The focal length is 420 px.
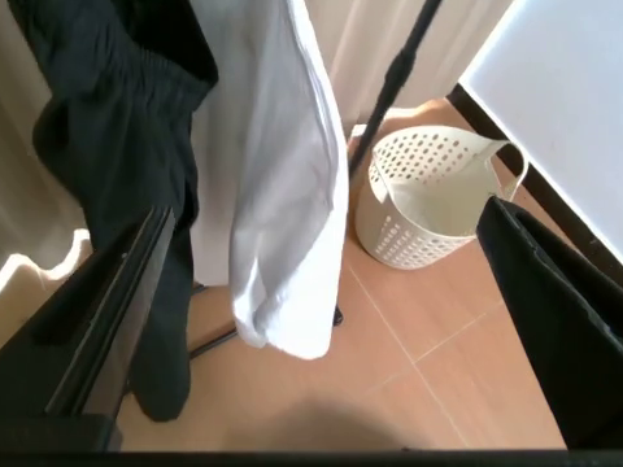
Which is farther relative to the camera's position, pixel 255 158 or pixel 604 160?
pixel 604 160

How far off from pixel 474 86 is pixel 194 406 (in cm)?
147.0

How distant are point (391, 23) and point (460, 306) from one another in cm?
84.9

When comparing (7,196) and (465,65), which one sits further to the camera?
(465,65)

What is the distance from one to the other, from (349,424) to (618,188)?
107.7 centimetres

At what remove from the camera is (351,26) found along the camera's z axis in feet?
3.33

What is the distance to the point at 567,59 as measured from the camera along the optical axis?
1.31 meters

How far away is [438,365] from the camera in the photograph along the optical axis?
1243 millimetres

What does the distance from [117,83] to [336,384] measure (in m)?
1.08

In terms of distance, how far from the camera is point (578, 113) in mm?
1340

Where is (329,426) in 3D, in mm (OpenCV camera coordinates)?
(44, 508, 1111)

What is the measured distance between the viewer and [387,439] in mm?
1123

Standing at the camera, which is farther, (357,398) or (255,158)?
(357,398)

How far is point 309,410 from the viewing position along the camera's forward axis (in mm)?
1119

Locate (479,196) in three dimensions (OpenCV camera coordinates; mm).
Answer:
(503, -111, 1294)

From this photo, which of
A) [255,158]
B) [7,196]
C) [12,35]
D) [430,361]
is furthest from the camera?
[430,361]

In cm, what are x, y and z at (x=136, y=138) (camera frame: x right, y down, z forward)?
(-10.0, -5.4, 23.6)

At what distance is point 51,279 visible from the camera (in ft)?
4.00

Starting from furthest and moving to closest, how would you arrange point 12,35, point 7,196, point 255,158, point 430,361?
point 430,361 > point 7,196 > point 12,35 > point 255,158

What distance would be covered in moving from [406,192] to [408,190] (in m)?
0.01

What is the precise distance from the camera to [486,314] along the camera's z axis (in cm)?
134.7

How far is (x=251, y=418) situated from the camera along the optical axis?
1083 mm

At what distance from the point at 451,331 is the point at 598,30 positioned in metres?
0.95
